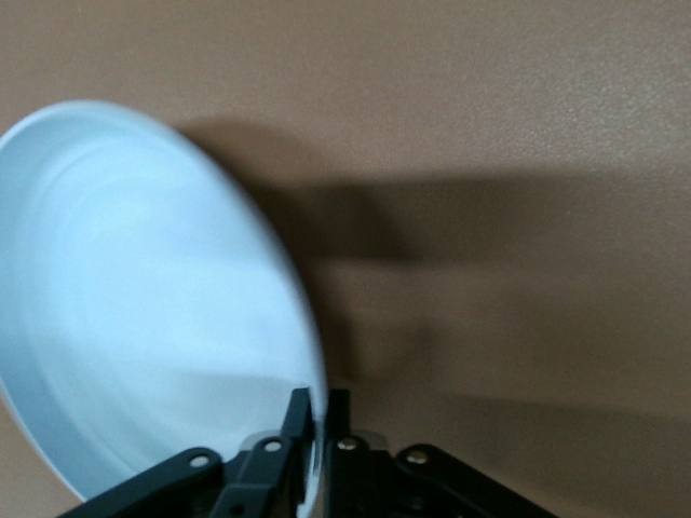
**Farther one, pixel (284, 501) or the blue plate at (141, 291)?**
blue plate at (141, 291)

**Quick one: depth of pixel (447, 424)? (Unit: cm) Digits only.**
15.5

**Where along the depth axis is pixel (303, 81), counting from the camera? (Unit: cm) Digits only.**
15.0

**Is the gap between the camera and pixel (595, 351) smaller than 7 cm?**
No.

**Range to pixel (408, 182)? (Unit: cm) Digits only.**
14.3

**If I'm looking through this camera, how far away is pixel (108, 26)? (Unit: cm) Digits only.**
17.8

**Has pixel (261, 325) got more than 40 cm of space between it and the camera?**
No.

